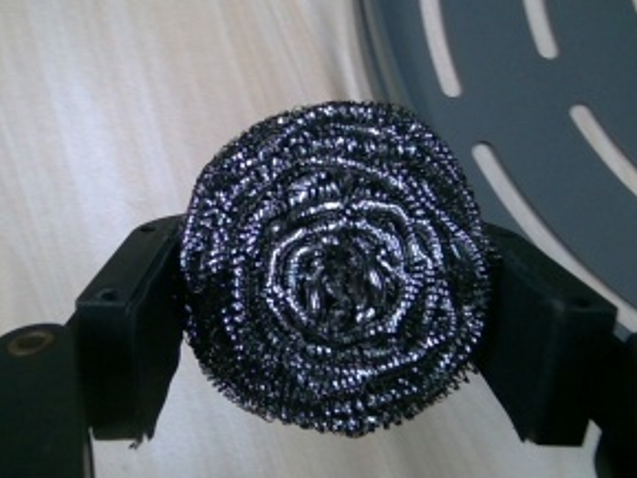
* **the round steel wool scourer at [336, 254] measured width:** 4.6 centimetres
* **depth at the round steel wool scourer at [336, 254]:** 6.6 centimetres
